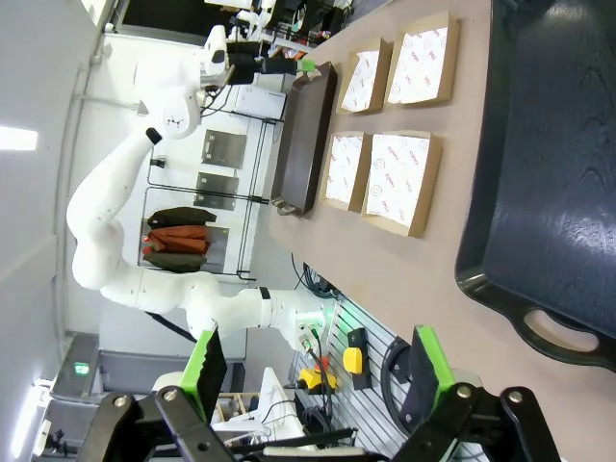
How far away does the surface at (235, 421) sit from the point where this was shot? 1.03 metres.
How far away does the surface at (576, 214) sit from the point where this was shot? 0.26 metres.
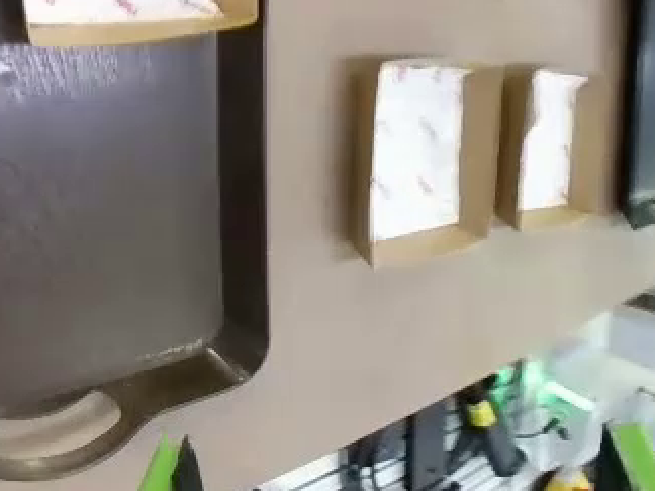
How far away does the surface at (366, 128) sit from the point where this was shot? 0.49 metres.
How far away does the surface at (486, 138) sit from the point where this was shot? 0.57 metres.
